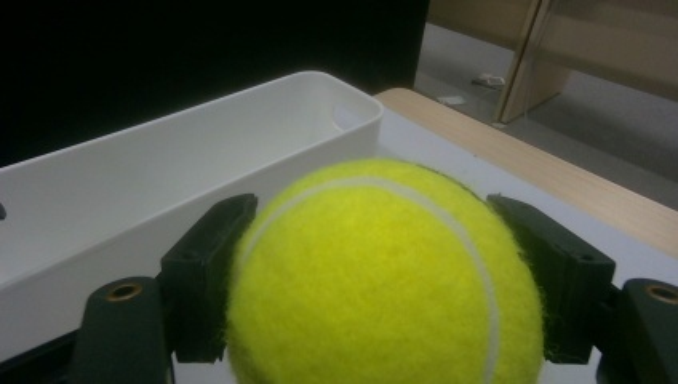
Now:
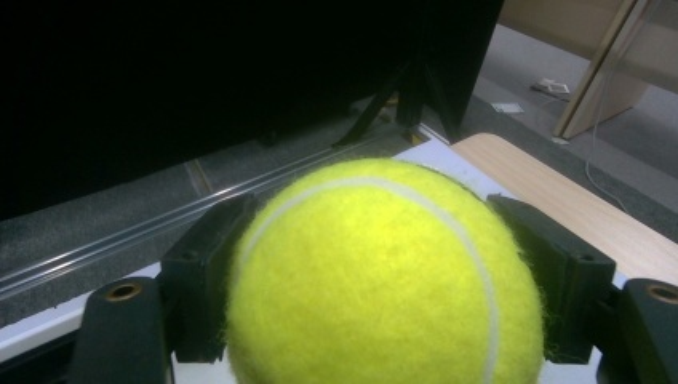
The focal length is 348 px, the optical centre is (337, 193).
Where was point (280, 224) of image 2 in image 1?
on the gripper
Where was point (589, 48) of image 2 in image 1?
[511, 41]
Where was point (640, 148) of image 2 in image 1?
[568, 126]
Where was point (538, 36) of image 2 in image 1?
[469, 32]
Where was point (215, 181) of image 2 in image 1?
hidden
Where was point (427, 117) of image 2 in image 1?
hidden
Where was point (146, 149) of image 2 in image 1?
hidden
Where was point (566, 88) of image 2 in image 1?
[503, 81]
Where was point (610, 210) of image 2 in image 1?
[490, 130]
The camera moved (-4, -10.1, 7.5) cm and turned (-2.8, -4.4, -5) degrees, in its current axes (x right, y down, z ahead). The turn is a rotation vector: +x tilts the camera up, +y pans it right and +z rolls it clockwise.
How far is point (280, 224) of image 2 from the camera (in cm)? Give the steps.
Same point in image 1: it moves with the camera, so can't triangulate
Depth ≈ 6.0 cm
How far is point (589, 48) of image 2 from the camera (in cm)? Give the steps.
Same point in image 1: (511, 41)
Lens distortion: small
Corrected for the turn = (511, 41) rotated by (2.8, 4.4, 5) degrees = (565, 31)
Disparity in x = 565 - 589 = -24 px
Pixels from centre = 565 - 337 = 228 px
Depth = (focal length · move right - pixels from centre · move ahead) / disparity = (348 · (-4) - 228 · 7.5) / (-24) = (-1392 - 1710) / (-24) = -3102 / (-24) = 129.2 cm
